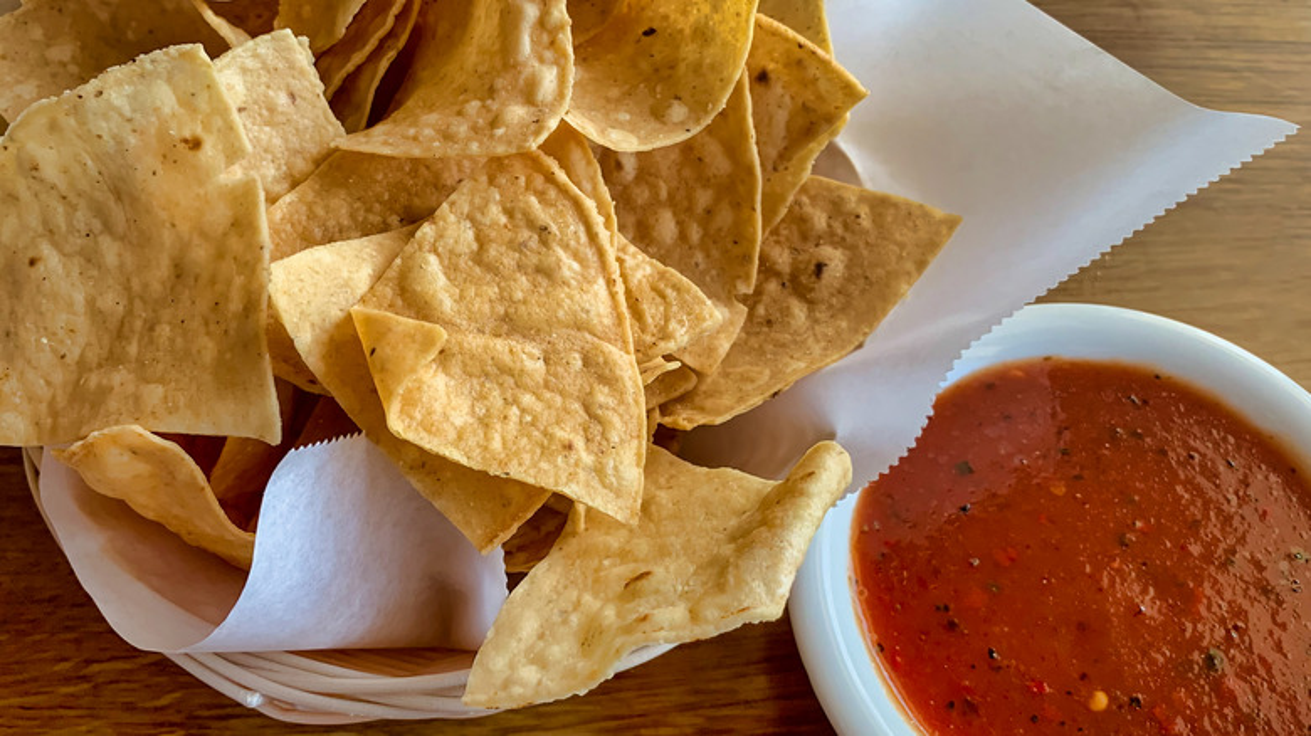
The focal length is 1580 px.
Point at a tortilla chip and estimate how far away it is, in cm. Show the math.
Position in the image: (656, 577)
Opposite edges: (464, 691), (847, 466)
Size in the image = √((847 − 464)² + (691 − 466)²) = 444 px
True size ≈ 10.1 cm
Distance = focal length × true size / size in the image = 1580 × 10.1 / 444 = 35.9 cm
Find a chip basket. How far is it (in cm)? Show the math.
Position in the image: (336, 674)
Opposite edges: (39, 508), (659, 654)
Size in the image = √((659 − 39)² + (654 − 508)²) = 637 px
True size ≈ 14.7 cm
Distance = focal length × true size / size in the image = 1580 × 14.7 / 637 = 36.5 cm
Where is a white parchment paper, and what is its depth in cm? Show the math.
Position in the image: (296, 570)
Opposite edges: (68, 557), (505, 573)
Size in the image = √((505 − 68)² + (573 − 557)²) = 437 px
True size ≈ 10.3 cm
Distance = focal length × true size / size in the image = 1580 × 10.3 / 437 = 37.2 cm
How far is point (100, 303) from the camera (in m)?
0.364
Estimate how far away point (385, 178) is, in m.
0.394
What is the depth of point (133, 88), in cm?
34.8
